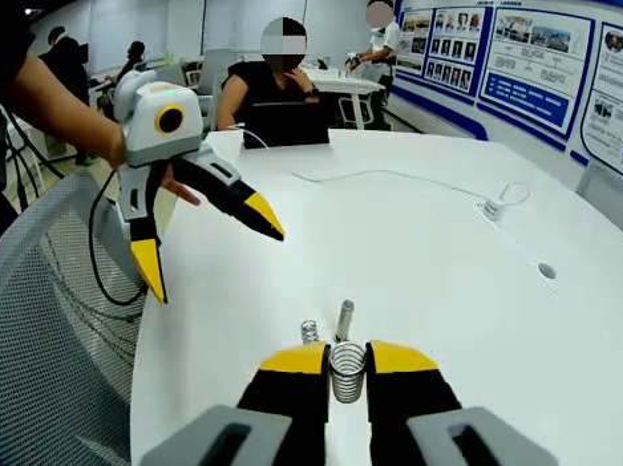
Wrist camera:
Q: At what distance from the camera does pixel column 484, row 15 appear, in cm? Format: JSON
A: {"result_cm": 182.3}
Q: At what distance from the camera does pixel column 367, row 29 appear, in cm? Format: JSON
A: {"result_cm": 375.0}
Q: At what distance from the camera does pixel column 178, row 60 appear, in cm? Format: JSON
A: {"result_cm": 352.8}
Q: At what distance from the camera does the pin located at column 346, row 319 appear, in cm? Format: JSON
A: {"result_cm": 24.9}
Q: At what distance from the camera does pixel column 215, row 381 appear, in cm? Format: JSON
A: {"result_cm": 22.7}
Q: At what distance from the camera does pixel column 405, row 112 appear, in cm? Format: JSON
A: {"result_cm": 384.3}
